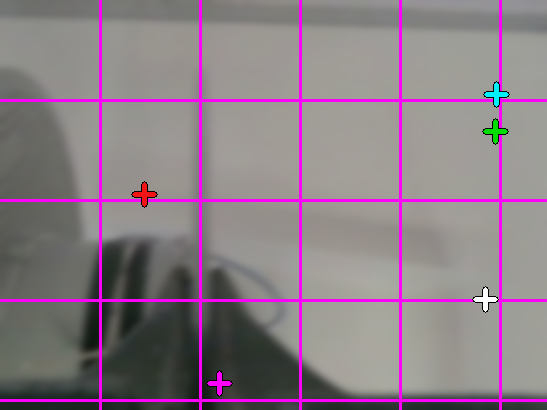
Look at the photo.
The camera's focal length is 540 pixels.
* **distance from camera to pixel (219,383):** 7.4 centimeters
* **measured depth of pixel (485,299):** 43.9 centimeters
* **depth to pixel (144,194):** 41.9 centimeters
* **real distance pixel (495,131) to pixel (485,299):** 15.4 centimeters
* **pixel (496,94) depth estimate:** 51.7 centimeters
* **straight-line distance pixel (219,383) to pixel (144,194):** 36.0 centimeters
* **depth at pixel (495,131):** 50.1 centimeters
